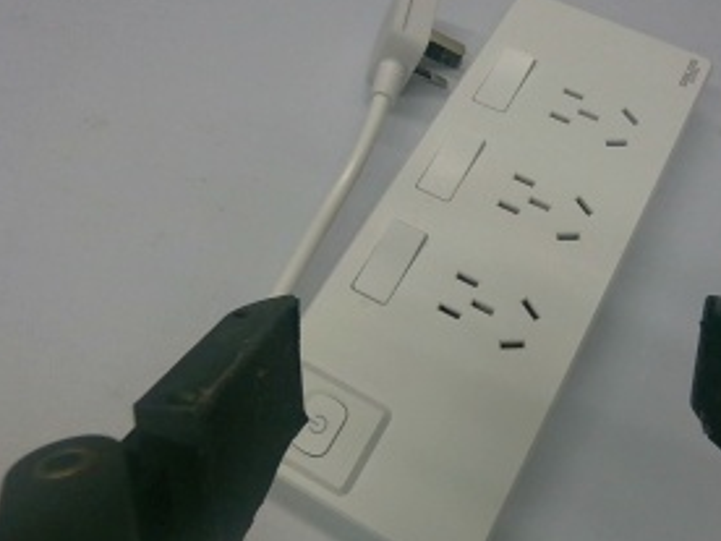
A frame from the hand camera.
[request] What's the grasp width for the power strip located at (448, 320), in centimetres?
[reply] 8.3
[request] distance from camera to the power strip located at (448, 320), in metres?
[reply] 0.187
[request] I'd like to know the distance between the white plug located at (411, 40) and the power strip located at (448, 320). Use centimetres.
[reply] 11.3
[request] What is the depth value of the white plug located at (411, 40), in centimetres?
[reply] 22.0
